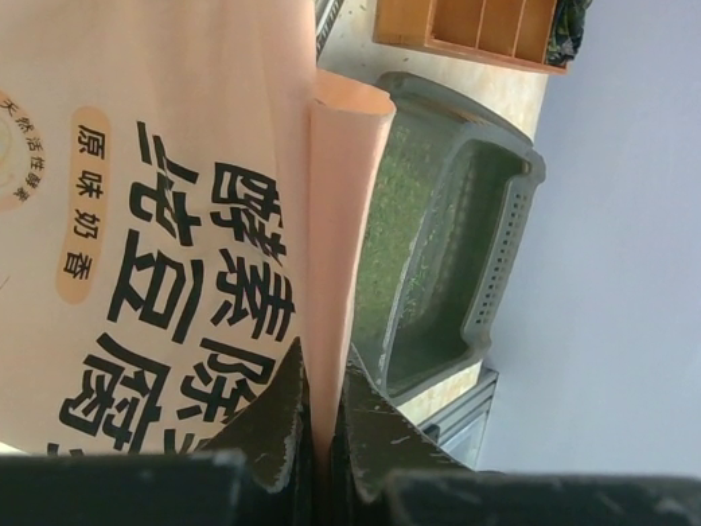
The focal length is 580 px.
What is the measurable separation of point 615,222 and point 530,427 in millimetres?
363

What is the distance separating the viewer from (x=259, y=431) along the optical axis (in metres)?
0.09

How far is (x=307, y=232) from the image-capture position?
0.308 feet

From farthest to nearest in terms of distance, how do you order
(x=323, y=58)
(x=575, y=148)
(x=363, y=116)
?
(x=575, y=148), (x=323, y=58), (x=363, y=116)

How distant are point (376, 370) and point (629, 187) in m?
0.61

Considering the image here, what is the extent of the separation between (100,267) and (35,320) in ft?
0.10

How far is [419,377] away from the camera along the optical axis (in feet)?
1.78

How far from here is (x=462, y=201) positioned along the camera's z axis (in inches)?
26.43

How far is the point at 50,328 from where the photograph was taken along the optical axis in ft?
0.57

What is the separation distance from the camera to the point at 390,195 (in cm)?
37.5

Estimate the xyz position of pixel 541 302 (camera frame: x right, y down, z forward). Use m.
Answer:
(0.301, 0.062, 0.933)

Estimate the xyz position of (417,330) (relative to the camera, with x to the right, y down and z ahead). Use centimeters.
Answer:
(7.5, 7.7, 66.3)

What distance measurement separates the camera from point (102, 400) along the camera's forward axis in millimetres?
170

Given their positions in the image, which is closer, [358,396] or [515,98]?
[358,396]

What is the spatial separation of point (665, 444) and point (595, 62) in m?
0.56

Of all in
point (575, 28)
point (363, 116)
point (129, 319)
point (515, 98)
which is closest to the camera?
point (363, 116)

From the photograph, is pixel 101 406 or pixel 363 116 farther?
pixel 101 406

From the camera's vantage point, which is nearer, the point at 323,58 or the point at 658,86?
the point at 323,58

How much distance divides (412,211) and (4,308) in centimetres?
24.8

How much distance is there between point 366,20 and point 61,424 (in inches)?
15.23

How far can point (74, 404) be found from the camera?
0.17 metres

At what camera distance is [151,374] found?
16.5cm

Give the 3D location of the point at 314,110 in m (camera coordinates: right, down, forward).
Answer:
(-0.006, -0.024, 0.092)
